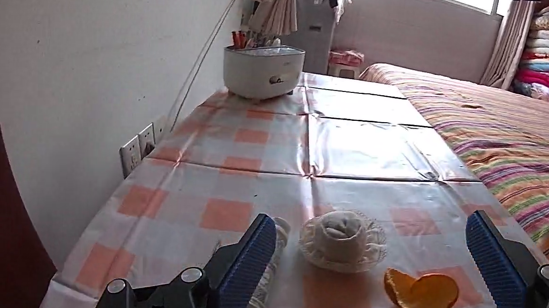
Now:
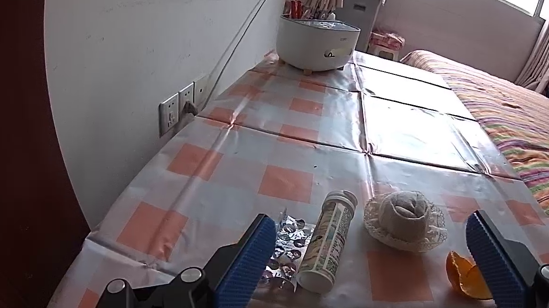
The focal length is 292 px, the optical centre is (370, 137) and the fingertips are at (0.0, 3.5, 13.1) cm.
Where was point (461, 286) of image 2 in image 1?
[402, 304]
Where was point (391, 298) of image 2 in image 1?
out of view
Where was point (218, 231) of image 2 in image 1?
[162, 265]
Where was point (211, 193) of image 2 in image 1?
[157, 230]
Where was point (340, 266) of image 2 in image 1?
[273, 293]
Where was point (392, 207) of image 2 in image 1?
[322, 230]
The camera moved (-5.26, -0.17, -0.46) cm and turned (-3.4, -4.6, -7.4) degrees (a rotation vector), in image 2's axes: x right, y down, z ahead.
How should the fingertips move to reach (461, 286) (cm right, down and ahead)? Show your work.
Same point in image 1: (402, 304)
Lens distortion: too large to triangulate
Estimated depth ≈ 22.1 cm
Right of the camera ≈ 7.9 cm
Down from the camera ≈ 13.0 cm
Offset = (right, down, depth) - fingertips = (7.9, 13.0, 22.1) - (0.0, 3.5, 13.1) = (7.9, 9.5, 9.0) cm
Between the fingers? no
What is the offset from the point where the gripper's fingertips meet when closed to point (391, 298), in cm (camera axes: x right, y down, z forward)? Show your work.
Same point in image 1: out of view, so can't triangulate
Estimated depth ≈ 21.5 cm
Right of the camera ≈ 1.7 cm
Down from the camera ≈ 13.4 cm
Offset = (right, down, depth) - fingertips = (1.7, 13.4, 21.5) - (0.0, 3.5, 13.1) = (1.7, 9.9, 8.4) cm
Between the fingers? no
